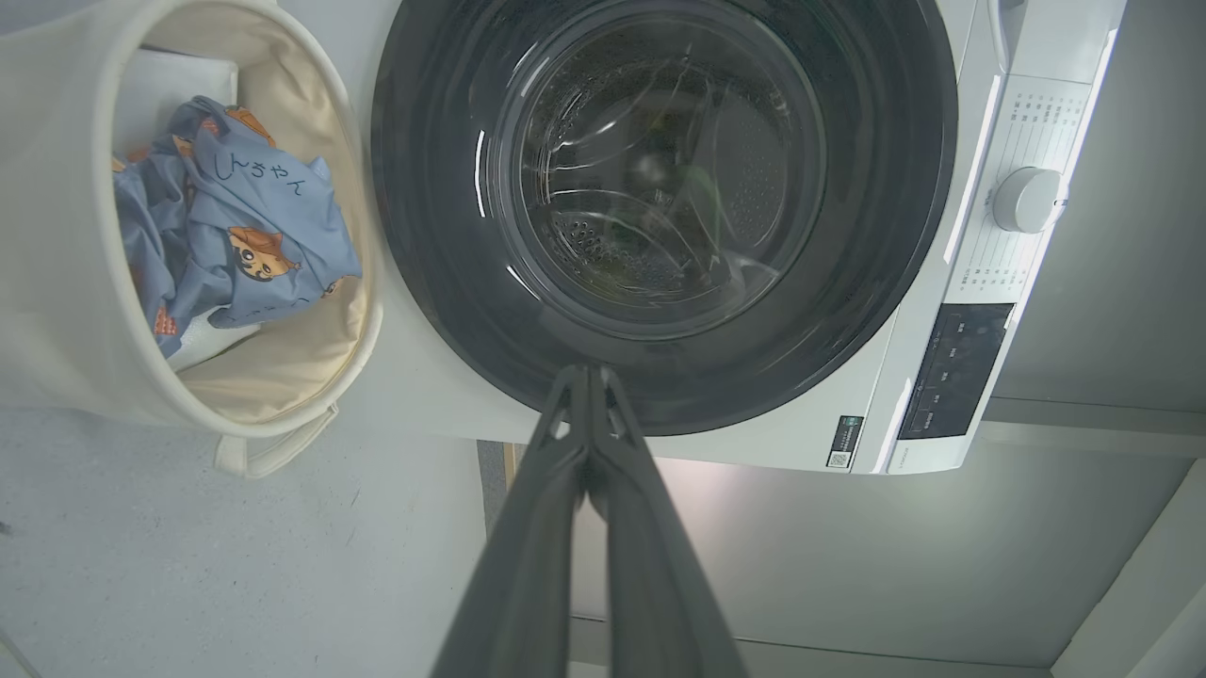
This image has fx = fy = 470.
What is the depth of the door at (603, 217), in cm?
41.5
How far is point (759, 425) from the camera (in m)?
0.514
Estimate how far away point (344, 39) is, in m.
0.406
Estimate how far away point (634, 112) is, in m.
0.435
